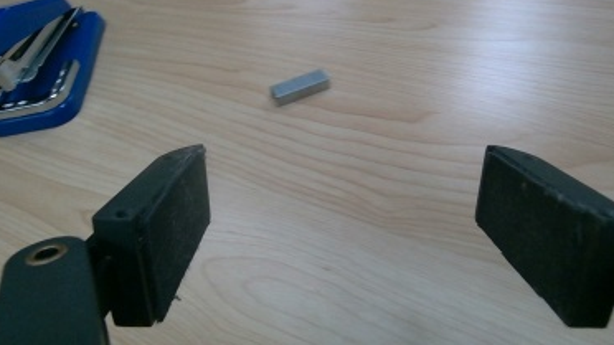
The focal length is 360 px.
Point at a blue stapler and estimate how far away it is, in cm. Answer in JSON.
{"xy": [32, 38], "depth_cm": 23.3}
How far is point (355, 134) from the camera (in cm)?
20.5
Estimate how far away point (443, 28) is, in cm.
26.9
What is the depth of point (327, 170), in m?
0.189
